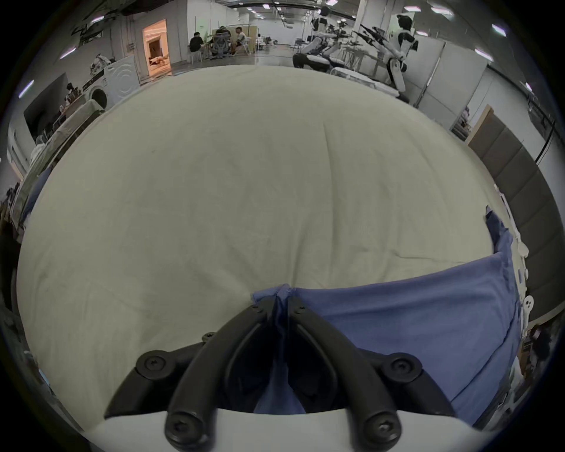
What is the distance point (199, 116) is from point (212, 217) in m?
0.19

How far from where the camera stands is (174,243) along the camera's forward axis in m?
0.10

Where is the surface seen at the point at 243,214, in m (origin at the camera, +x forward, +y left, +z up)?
(0.118, 0.028, 0.009)

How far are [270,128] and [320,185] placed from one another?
10.4 centimetres

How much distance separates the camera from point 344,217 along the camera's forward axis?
0.412 ft

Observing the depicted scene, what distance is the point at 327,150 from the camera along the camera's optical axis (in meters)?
0.17

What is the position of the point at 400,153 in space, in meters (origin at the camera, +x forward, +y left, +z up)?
(0.197, -0.179, 0.111)

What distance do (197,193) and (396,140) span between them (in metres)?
0.30

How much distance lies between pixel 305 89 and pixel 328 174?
290 mm

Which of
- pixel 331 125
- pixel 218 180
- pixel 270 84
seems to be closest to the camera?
pixel 218 180

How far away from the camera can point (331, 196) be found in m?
0.14

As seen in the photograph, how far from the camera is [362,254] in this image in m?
0.12

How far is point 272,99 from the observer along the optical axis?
0.23 metres

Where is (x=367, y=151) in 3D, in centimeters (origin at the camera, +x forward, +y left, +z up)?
(17.9, -10.6, 9.4)

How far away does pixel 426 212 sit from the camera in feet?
0.47

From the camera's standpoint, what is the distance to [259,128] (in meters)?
0.18

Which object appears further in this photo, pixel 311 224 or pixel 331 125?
pixel 331 125

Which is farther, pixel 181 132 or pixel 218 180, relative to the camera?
pixel 181 132

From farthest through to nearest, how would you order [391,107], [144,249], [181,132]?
[391,107] → [181,132] → [144,249]

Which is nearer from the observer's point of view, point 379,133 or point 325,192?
point 325,192

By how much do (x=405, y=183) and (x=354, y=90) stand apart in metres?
0.42

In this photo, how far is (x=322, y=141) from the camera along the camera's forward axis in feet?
0.58

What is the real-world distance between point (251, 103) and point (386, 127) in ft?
0.81
